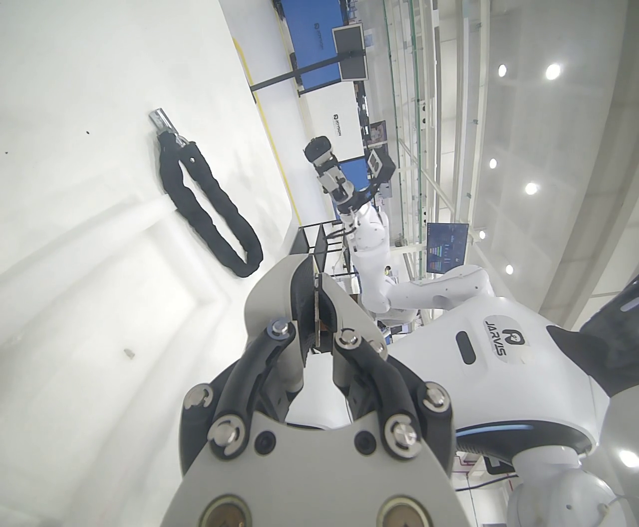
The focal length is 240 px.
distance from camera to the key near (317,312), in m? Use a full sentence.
The z-distance from the camera to the key near (317,312) is 0.121 m.
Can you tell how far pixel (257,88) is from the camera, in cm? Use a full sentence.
Pixel (257,88) is at a depth of 220.5 cm.
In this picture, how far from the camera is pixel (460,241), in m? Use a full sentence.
The estimated depth of pixel (460,241) from the camera is 4.006 m.
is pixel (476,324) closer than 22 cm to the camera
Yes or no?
no
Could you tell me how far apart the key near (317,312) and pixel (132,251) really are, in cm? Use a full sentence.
As the crow flies, the key near (317,312) to pixel (132,251) is 22.7 cm.
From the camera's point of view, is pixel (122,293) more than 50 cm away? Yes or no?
no
